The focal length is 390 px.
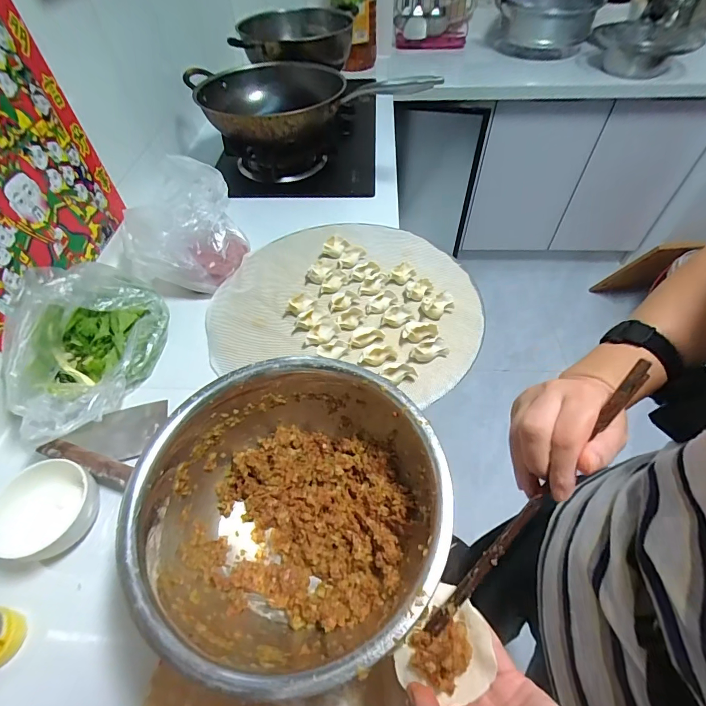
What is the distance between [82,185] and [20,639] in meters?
0.669

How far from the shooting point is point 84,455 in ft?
1.585

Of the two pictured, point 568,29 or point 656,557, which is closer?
point 656,557

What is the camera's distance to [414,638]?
286 mm

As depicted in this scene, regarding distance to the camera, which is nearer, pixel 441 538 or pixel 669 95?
pixel 441 538

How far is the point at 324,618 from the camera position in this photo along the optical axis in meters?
0.372

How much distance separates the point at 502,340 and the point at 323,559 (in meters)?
1.591

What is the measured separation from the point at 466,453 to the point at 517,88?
4.499 feet

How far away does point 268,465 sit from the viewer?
474mm

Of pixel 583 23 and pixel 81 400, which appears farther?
pixel 583 23

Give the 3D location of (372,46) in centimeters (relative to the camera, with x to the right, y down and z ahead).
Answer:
(7.9, -127.1, 159.9)

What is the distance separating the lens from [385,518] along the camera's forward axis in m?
0.424

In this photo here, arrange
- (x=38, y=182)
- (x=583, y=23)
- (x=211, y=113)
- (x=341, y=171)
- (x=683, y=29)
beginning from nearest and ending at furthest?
(x=38, y=182) < (x=211, y=113) < (x=341, y=171) < (x=683, y=29) < (x=583, y=23)

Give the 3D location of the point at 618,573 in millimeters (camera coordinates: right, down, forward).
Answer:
(186, 155, 270)

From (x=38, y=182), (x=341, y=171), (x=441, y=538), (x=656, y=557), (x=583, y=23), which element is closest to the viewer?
(x=656, y=557)

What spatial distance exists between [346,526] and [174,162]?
738 mm

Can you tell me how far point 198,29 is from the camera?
3.400 feet

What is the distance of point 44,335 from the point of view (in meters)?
0.521

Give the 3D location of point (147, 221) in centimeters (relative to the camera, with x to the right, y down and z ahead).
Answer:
(-37.9, -24.2, 71.1)

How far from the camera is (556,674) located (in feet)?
0.954

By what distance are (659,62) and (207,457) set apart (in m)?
1.782

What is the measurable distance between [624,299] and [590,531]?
2.055 m

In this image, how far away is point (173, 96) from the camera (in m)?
0.984
